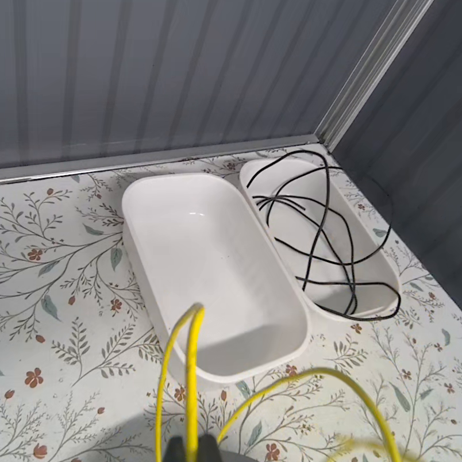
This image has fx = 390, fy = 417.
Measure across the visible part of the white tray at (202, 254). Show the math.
Real size ≈ 24.3 cm
Edges: (161, 175), (256, 373)
Apparent size = √((256 - 161)² + (373 - 175)²) = 220 px
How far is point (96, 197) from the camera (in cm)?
51.5
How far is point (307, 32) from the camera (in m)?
0.594
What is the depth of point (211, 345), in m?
0.436
